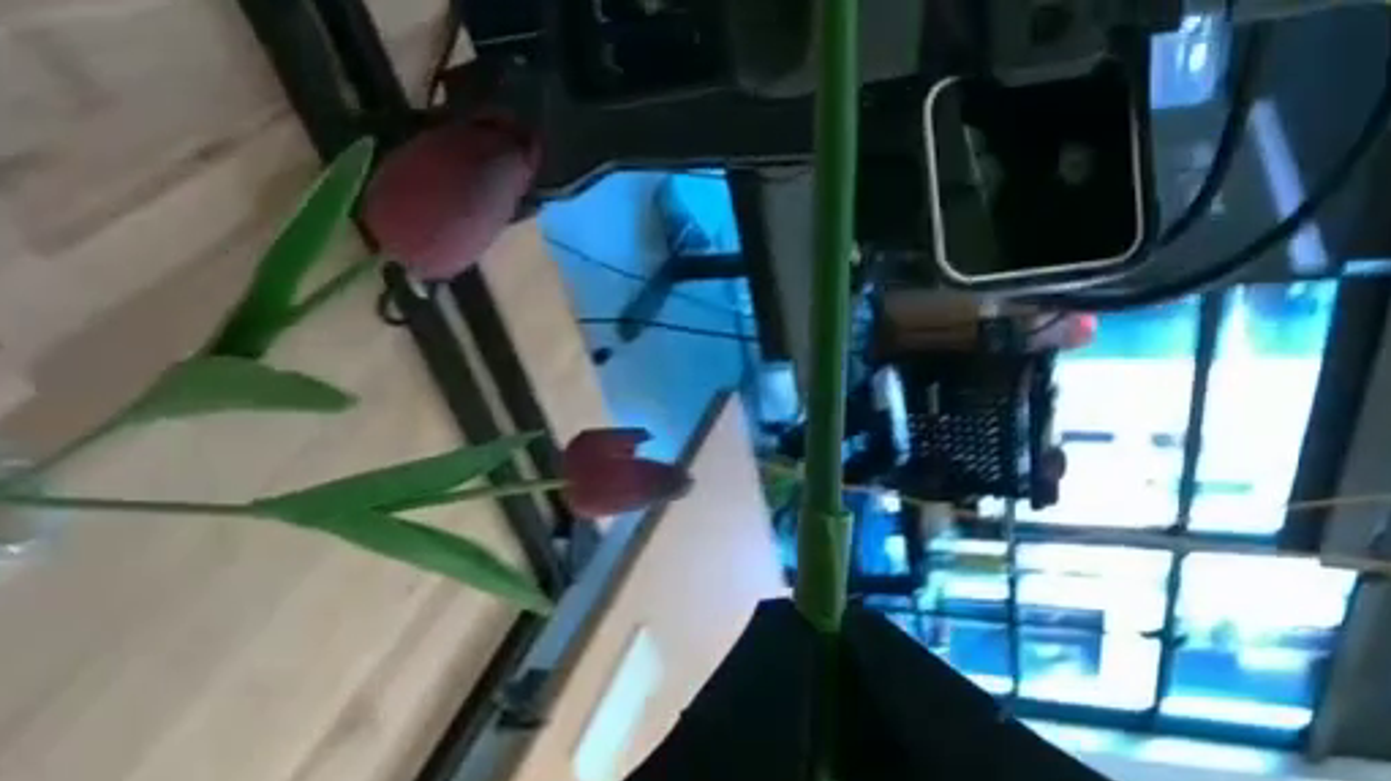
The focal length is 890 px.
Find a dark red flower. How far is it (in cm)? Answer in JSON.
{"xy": [619, 480], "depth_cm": 32.7}
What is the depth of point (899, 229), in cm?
18.9
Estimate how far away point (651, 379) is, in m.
2.882
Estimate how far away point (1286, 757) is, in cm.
474.2
